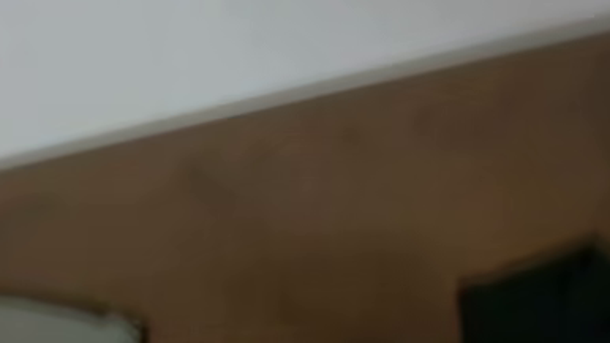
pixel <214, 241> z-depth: 55.1cm
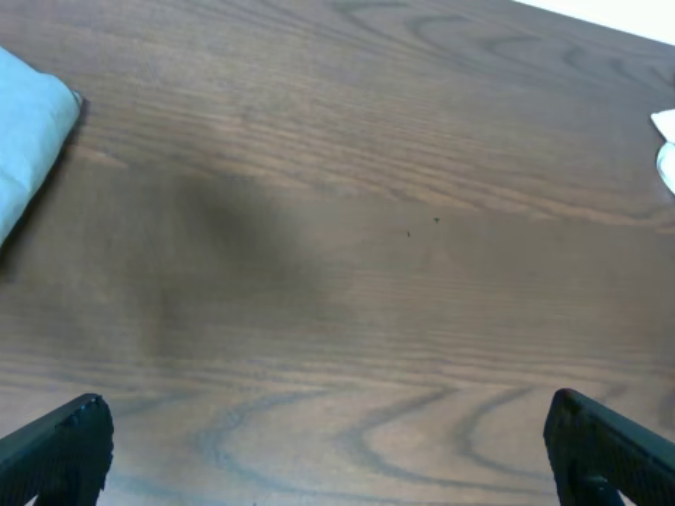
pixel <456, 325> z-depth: 42.4cm
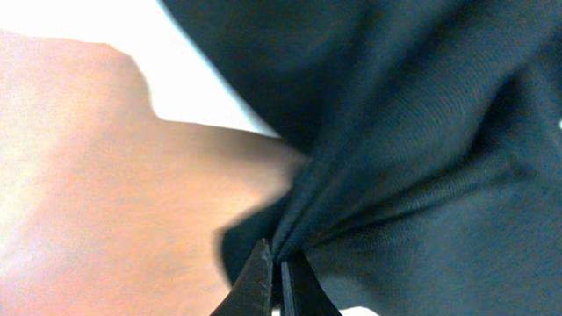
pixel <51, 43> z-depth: 22.5cm
